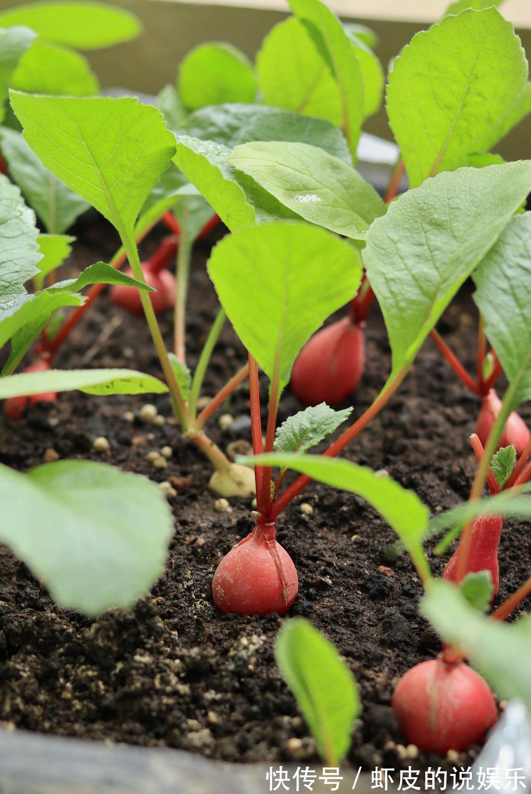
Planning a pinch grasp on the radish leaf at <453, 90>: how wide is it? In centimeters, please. 3.5
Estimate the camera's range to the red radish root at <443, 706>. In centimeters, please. 24.8
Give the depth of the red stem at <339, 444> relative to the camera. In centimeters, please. 29.4
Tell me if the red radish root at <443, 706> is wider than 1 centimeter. Yep
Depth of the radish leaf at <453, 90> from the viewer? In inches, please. 12.4
